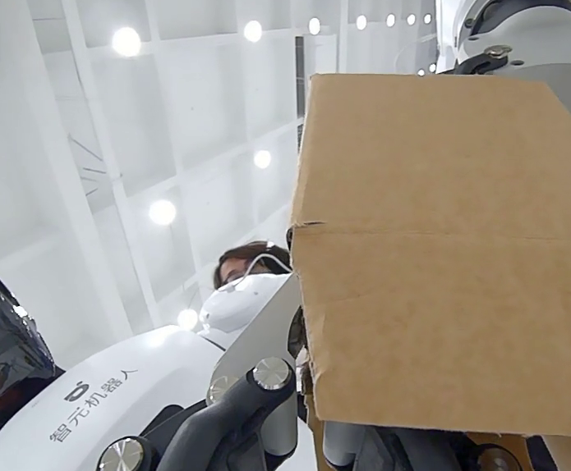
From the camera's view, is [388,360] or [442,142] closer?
[388,360]

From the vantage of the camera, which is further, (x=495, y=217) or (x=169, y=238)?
(x=169, y=238)

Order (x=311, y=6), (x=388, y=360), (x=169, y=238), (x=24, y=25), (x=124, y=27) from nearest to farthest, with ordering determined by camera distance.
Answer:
1. (x=388, y=360)
2. (x=24, y=25)
3. (x=124, y=27)
4. (x=169, y=238)
5. (x=311, y=6)

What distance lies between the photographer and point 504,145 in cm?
9.3

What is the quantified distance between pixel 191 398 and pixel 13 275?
365.3cm

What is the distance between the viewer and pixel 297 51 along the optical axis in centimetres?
538.7

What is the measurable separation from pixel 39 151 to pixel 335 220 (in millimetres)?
3727

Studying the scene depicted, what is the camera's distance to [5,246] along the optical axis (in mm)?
3275

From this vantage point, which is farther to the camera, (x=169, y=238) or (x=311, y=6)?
(x=311, y=6)

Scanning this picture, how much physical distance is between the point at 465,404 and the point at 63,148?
146.19 inches

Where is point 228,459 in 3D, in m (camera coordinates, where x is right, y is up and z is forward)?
(-0.012, -0.045, 0.074)

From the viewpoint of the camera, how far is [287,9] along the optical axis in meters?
5.125

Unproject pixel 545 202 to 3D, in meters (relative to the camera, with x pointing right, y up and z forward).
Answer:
(0.053, 0.007, 0.077)

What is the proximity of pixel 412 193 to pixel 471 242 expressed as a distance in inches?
0.66

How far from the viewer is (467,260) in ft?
0.229

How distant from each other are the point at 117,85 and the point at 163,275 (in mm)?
1947

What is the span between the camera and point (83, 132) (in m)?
3.487

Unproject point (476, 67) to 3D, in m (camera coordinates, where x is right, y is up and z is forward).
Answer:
(0.079, 0.071, 0.165)

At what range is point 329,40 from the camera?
5.812 metres

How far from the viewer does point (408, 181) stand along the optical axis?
8.5cm

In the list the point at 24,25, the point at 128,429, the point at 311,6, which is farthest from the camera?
the point at 311,6

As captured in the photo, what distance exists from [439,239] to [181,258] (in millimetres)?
4738

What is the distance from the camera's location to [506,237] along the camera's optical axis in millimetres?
72
